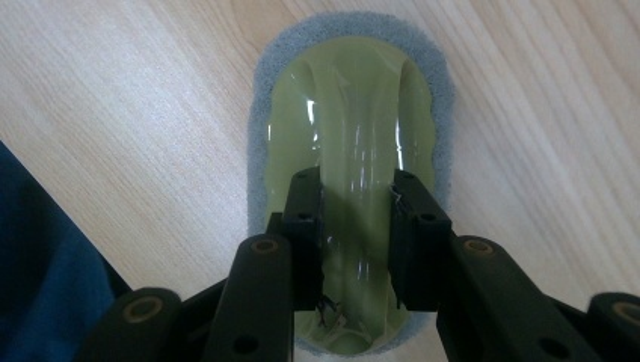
Query: From the point at column 142, row 70, how far is the glossy green plastic grip at pixel column 350, row 97 (centimetres)? Number only.
Result: 10.2
Query: From the point at column 578, row 263, how far is the point at column 415, row 88 (centimetres)? Number only.
Result: 13.0
Query: From the point at column 349, row 208, how far is the point at column 379, row 107 (centimetres)? Number only.
Result: 3.0
Query: From the point at column 196, row 284, how far is the point at column 136, row 33 (centimetres)? Number only.
Result: 11.5
Query: Estimate the distance from the camera to the glossy green plastic grip at pixel column 350, row 97. I need it in centimetres. Number only.
Result: 9.2
Query: How far away does the point at column 136, row 33 sit from the point where this was shot (centimetres)? Number only.
Result: 14.0
Query: From the camera, how far is the point at column 142, row 70 (centimetres)? Number only.
Result: 14.2
Query: is the point at column 349, row 208 further away than 20 cm from cam
Write 1 for yes and 0 for no.
Result: 0
